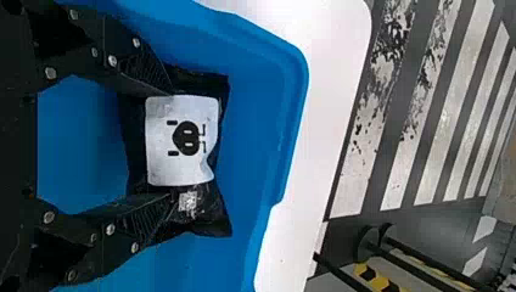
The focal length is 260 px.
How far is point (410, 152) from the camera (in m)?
2.37
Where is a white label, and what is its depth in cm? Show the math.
Pixel: (181, 118)
Endpoints: (181, 95), (181, 185)
Size in pixels = 185 − 95 = 90 px
True size ≈ 6.3 cm
Distance = focal length × true size ÷ size in pixels = 260 × 6.3 ÷ 90 = 18.2 cm
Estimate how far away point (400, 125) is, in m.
2.13
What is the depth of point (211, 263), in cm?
24.1
